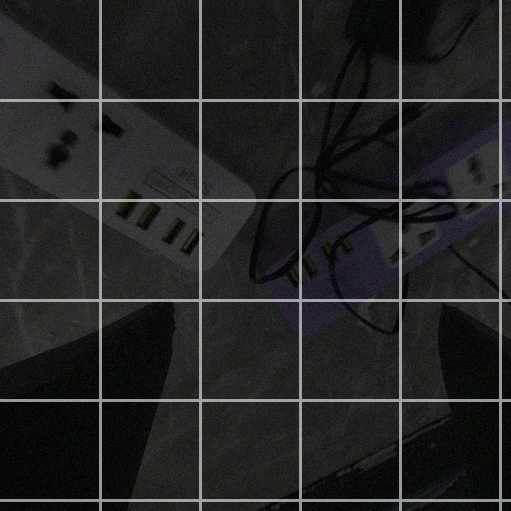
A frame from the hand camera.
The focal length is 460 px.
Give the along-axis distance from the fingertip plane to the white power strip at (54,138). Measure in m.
0.066 meters.
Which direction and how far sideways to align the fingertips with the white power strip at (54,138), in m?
Left by 0.099 meters.
